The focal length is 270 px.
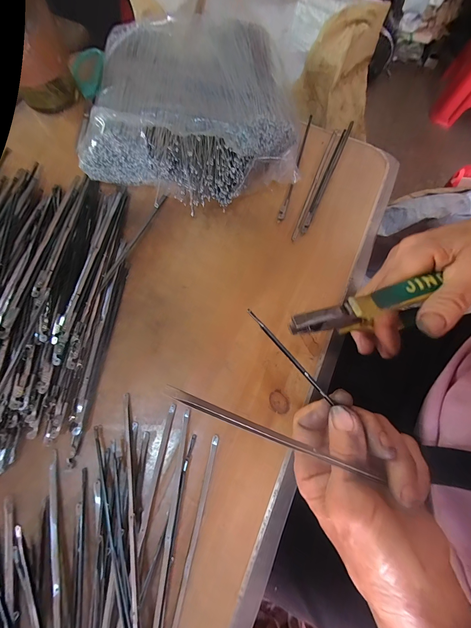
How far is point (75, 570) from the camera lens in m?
0.200

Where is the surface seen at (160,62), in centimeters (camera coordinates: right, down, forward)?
(-8.2, -27.5, 29.2)

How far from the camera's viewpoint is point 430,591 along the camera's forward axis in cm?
14.8

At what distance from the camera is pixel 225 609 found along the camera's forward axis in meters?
0.197

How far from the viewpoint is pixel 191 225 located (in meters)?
0.301

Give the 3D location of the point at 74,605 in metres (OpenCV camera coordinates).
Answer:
(-0.116, 0.210, 0.193)

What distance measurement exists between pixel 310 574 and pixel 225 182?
0.398 meters

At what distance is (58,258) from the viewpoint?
0.258 m

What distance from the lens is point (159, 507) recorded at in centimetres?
21.6

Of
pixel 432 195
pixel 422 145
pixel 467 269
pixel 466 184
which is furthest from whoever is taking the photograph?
pixel 422 145

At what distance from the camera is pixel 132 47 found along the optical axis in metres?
0.291

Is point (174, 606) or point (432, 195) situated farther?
point (432, 195)

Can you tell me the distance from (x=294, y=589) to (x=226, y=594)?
10.8 centimetres

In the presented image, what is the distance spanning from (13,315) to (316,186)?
33.4 centimetres

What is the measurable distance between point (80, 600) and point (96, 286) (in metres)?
0.242

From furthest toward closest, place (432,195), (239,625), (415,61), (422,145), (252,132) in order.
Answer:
(415,61), (422,145), (432,195), (252,132), (239,625)

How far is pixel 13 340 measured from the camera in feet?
0.737

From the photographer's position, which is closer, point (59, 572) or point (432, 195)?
point (59, 572)

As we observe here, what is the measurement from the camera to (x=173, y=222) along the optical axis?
0.301 meters

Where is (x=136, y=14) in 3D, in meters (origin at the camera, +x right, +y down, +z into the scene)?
(-0.128, -0.387, 0.345)

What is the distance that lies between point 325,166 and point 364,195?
0.059 m

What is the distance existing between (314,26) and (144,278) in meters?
0.414

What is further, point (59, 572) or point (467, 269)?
point (59, 572)
